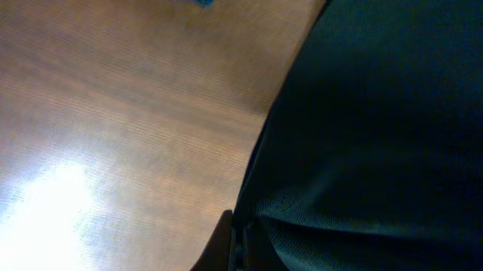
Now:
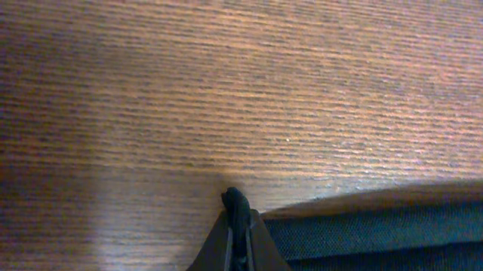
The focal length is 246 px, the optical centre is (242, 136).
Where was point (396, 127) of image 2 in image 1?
out of view
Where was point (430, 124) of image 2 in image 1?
out of view
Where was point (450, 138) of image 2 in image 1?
out of view
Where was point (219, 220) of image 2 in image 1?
on the gripper
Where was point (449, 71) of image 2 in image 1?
out of view
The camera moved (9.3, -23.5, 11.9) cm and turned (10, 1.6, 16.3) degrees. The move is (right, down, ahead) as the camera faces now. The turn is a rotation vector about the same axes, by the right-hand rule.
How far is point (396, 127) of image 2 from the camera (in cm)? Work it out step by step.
In image 1: out of view, so can't triangulate
Depth ≈ 11.0 cm
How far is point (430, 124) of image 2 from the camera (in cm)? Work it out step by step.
In image 1: out of view, so can't triangulate
Depth ≈ 11.2 cm
